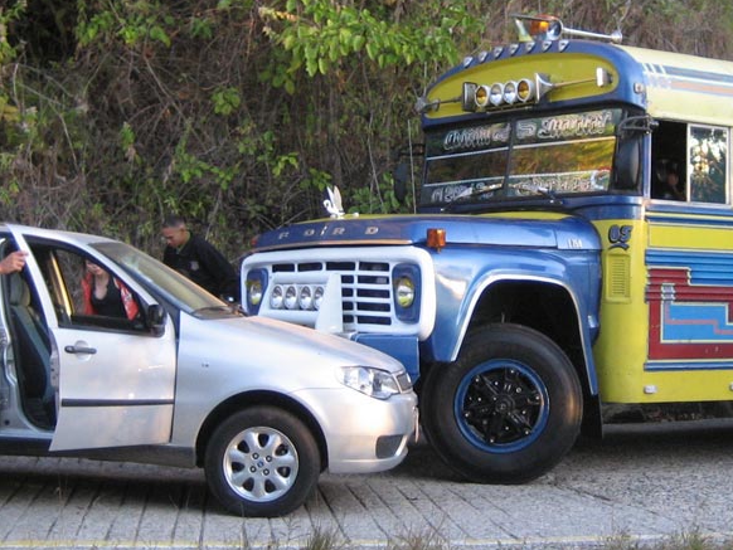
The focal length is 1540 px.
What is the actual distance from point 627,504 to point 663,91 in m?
2.98

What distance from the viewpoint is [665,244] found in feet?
35.2

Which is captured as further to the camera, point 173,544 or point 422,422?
point 422,422

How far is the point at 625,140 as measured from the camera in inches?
416

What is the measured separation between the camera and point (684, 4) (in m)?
18.7

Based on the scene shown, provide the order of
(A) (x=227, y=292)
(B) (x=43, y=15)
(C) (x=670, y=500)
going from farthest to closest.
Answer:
1. (B) (x=43, y=15)
2. (A) (x=227, y=292)
3. (C) (x=670, y=500)

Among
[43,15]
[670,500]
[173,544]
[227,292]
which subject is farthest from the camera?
[43,15]

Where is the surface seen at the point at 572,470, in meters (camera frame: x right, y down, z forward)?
(1.54, 1.46, 11.45)

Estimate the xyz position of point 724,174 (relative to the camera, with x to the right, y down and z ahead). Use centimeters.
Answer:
(264, -74, 1121)

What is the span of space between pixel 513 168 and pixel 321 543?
479 cm

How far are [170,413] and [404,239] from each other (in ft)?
7.41

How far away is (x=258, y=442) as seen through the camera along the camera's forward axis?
862 cm

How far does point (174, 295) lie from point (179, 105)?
715 centimetres

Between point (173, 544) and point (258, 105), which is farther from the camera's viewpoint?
point (258, 105)

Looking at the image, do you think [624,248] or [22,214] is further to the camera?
[22,214]

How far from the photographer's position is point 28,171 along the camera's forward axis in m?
15.3

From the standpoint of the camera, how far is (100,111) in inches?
630

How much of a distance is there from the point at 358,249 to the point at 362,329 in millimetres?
550

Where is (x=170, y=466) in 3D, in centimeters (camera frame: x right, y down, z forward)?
(-117, 114, 924)

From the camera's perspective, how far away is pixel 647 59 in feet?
35.6

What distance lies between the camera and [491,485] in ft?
33.9

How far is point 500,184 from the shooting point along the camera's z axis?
11569mm

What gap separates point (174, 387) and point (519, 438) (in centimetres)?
272
